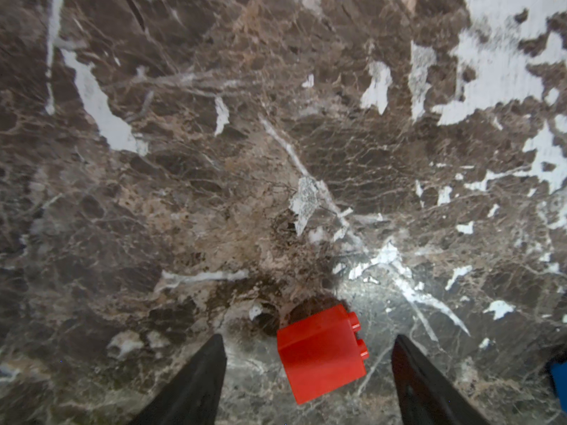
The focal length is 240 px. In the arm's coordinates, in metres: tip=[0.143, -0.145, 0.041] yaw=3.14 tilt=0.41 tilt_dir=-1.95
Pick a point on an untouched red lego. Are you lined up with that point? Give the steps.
Untouched red lego: at (321, 353)
Spot straight below the gripper: (294, 305)
Error right in the image ~ 0.011 m
Error up in the image ~ -0.017 m
Image right, in the arm's axes = (cos(yaw), sin(yaw)) = (cos(3.14), sin(3.14)) = (-1.000, 0.002)
Image up, in the arm's axes = (-sin(yaw), cos(yaw)) = (-0.002, -1.000)
Move = error right * image right + error up * image up = 0.011 * (-1.000, 0.002) + (-0.017) * (-0.002, -1.000) = (-0.011, 0.017) m
Target = tip + move = (0.143, -0.145) + (-0.011, 0.017) = (0.132, -0.128) m
Length of the move = sqrt((-0.011)**2 + 0.017**2) = 0.02025 m
Lined up (within 0.02 m)? 0.02025 >= 0.02, so no
